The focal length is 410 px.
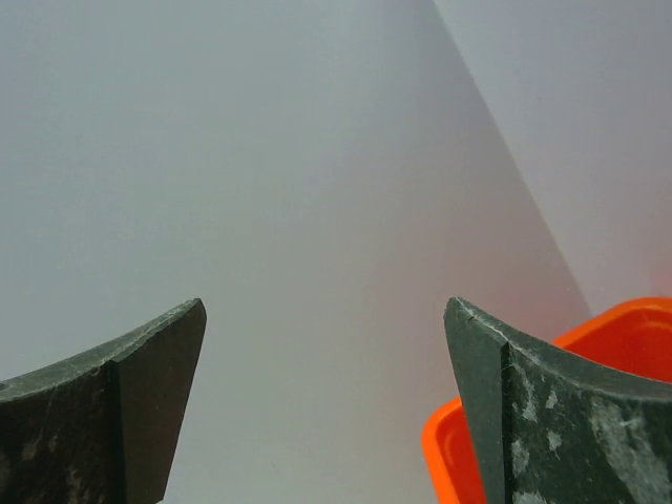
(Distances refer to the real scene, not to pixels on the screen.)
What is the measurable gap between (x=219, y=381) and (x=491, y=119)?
533 millimetres

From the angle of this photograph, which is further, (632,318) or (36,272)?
(36,272)

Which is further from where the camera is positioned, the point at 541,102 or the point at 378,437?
the point at 378,437

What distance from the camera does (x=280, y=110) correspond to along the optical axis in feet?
1.74

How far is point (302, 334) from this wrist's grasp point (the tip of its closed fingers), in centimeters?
46.0

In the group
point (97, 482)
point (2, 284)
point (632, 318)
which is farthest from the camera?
point (2, 284)

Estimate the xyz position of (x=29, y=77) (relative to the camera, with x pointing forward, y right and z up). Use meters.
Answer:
(0.500, -0.380, 0.219)

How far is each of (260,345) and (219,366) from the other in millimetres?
68

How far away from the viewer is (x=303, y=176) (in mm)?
552

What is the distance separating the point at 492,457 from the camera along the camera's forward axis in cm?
10.4

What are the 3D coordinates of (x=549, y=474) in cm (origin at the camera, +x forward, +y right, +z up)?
(7.6, 3.9, -4.1)

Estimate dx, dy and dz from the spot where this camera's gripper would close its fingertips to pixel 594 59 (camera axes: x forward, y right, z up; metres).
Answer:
(0.201, 0.226, 0.188)

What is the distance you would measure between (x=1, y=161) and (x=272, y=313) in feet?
1.30

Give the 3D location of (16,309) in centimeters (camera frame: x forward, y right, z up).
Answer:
(56.1, -44.6, -7.5)

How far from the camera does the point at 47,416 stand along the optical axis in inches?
2.83

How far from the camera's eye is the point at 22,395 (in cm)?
7.1

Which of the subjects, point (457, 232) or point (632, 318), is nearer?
point (632, 318)

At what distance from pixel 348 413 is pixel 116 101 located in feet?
1.76

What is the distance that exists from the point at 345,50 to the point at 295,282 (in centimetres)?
31.3

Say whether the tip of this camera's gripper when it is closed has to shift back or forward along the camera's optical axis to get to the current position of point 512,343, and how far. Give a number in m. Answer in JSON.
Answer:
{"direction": "back", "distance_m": 0.053}

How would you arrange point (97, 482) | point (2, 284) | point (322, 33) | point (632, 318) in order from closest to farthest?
point (97, 482)
point (632, 318)
point (322, 33)
point (2, 284)

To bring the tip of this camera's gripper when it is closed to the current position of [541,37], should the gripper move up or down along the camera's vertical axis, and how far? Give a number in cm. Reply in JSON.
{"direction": "up", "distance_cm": 22.8}

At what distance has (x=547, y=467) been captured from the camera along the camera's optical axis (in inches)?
3.01

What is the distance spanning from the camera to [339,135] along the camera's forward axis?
21.34 inches

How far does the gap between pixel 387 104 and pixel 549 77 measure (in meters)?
0.20

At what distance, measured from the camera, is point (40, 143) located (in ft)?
1.69

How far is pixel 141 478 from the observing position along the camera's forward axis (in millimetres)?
103
